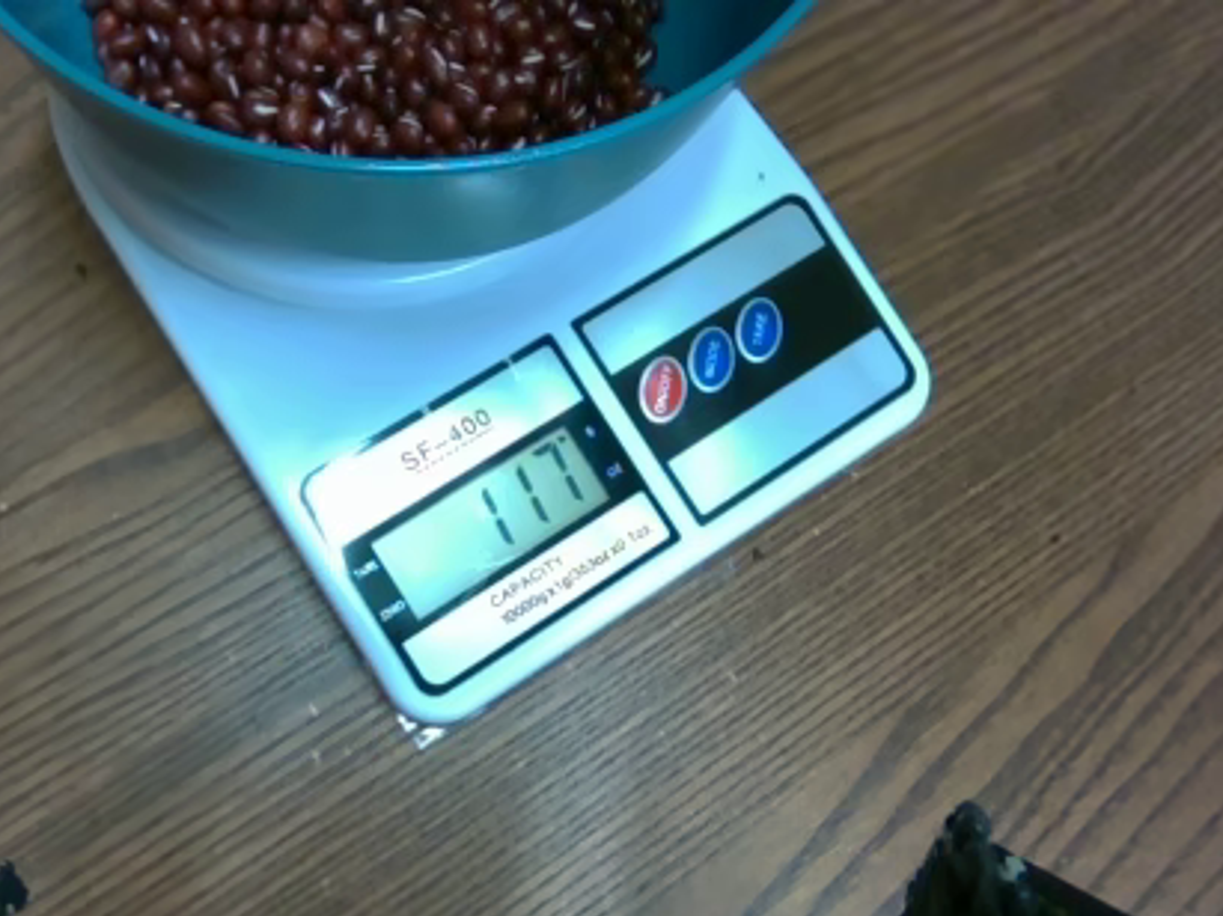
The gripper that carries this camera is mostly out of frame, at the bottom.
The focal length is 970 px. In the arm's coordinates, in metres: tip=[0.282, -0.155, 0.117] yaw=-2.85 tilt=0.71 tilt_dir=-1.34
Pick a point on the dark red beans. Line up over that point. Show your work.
Dark red beans: pixel (379, 60)
Where the gripper would land: (433, 828)
Error right in the image ≈ -0.015 m
Error up in the image ≈ 0.151 m
Image right, in the arm's axes = (cos(yaw), sin(yaw)) = (cos(-2.85), sin(-2.85)) = (-0.958, -0.287)
Image up, in the arm's axes = (-sin(yaw), cos(yaw)) = (0.287, -0.958)
Move = error right × image right + error up × image up = -0.015 × (-0.958, -0.287) + 0.151 × (0.287, -0.958) = (0.058, -0.140) m
Target = tip + move = (0.282, -0.155) + (0.058, -0.140) = (0.340, -0.295) m
Distance to move = √(0.058² + (-0.140)²) = 0.152 m
Already lined up (within 0.02 m)? 0.152 ≥ 0.02, so no
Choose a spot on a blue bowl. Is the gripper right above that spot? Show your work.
Blue bowl: pixel (406, 194)
Where the gripper would land: (433, 828)
Error right in the image ≈ -0.008 m
Error up in the image ≈ 0.098 m
Image right, in the arm's axes = (cos(yaw), sin(yaw)) = (cos(-2.85), sin(-2.85)) = (-0.958, -0.287)
Image up, in the arm's axes = (-sin(yaw), cos(yaw)) = (0.287, -0.958)
Move = error right × image right + error up × image up = -0.008 × (-0.958, -0.287) + 0.098 × (0.287, -0.958) = (0.036, -0.092) m
Target = tip + move = (0.282, -0.155) + (0.036, -0.092) = (0.318, -0.247) m
Distance to move = √(0.036² + (-0.092)²) = 0.099 m
Lined up (within 0.02 m)? 0.099 ≥ 0.02, so no
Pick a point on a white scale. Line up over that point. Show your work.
White scale: pixel (498, 447)
Where the gripper would land: (433, 828)
Error right in the image ≈ 0.013 m
Error up in the image ≈ 0.084 m
Image right, in the arm's axes = (cos(yaw), sin(yaw)) = (cos(-2.85), sin(-2.85)) = (-0.958, -0.287)
Image up, in the arm's axes = (-sin(yaw), cos(yaw)) = (0.287, -0.958)
Move = error right × image right + error up × image up = 0.013 × (-0.958, -0.287) + 0.084 × (0.287, -0.958) = (0.012, -0.084) m
Target = tip + move = (0.282, -0.155) + (0.012, -0.084) = (0.294, -0.239) m
Distance to move = √(0.012² + (-0.084)²) = 0.085 m
Already lined up (within 0.02 m)? 0.085 ≥ 0.02, so no
